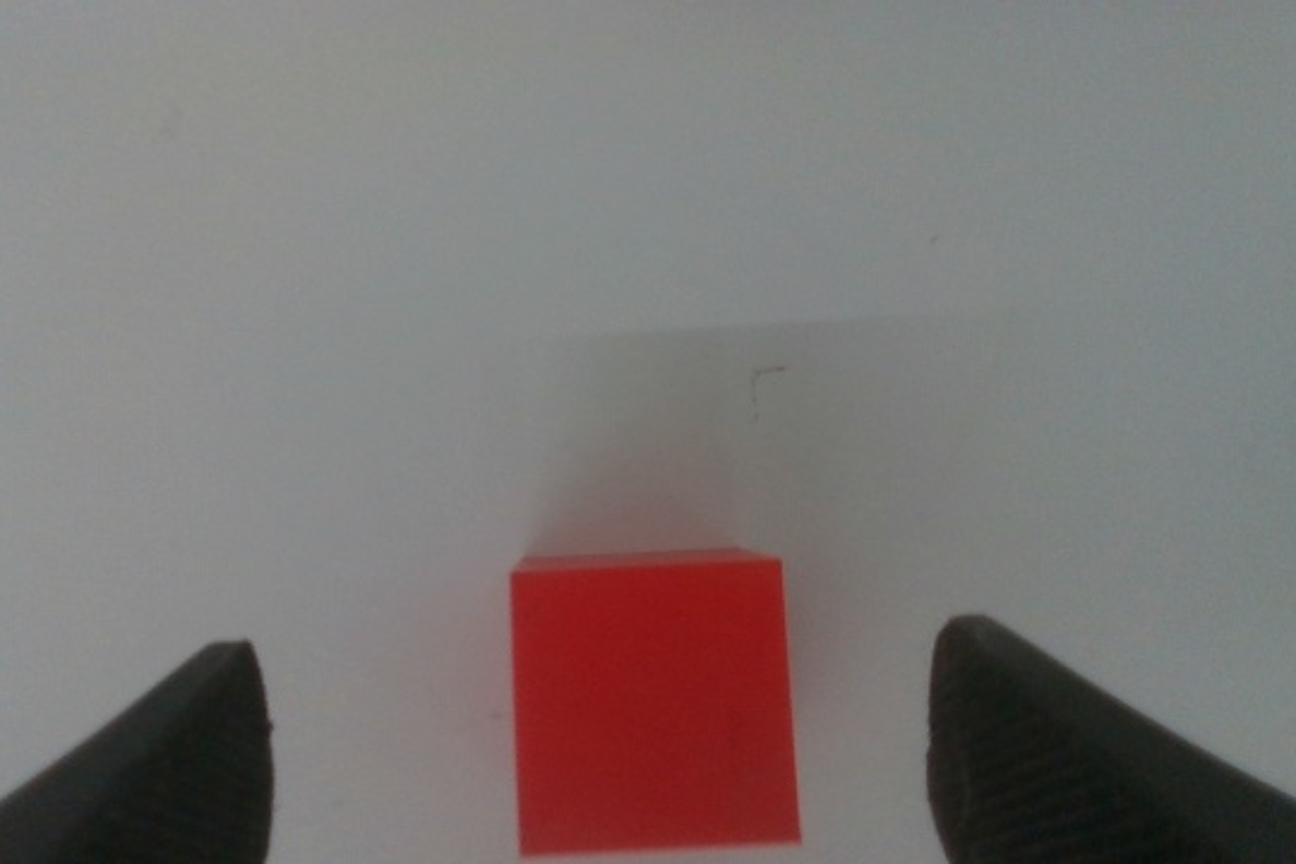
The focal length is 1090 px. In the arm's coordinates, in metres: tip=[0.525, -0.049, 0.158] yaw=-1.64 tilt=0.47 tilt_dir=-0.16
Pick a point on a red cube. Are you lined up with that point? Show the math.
Red cube: pixel (651, 704)
Going straight down, the gripper lands at: (582, 652)
Error right in the image ≈ 0.012 m
Error up in the image ≈ -0.009 m
Image right, in the arm's axes = (cos(yaw), sin(yaw)) = (cos(-1.64), sin(-1.64)) = (-0.069, -0.998)
Image up, in the arm's axes = (-sin(yaw), cos(yaw)) = (0.998, -0.069)
Move = error right · image right + error up · image up = 0.012 · (-0.069, -0.998) + (-0.009) · (0.998, -0.069) = (-0.010, -0.011) m
Goal = tip + move = (0.525, -0.049) + (-0.010, -0.011) = (0.515, -0.060) m
Length of the move = √((-0.010)² + (-0.011)²) = 0.015 m
Lined up (within 0.02 m)? 0.015 < 0.02, so yes
